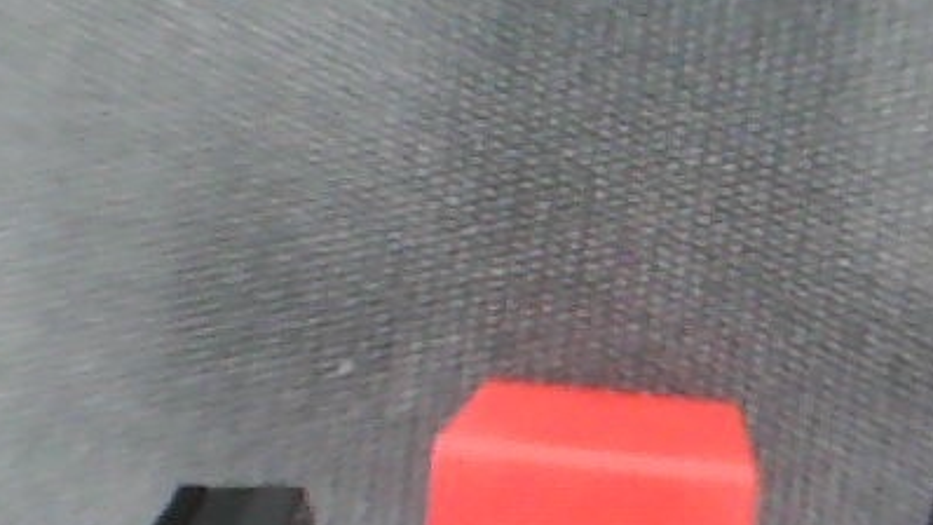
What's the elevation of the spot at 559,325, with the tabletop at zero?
0.0 cm
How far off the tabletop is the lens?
14.9 cm
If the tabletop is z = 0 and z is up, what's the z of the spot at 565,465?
3.5 cm
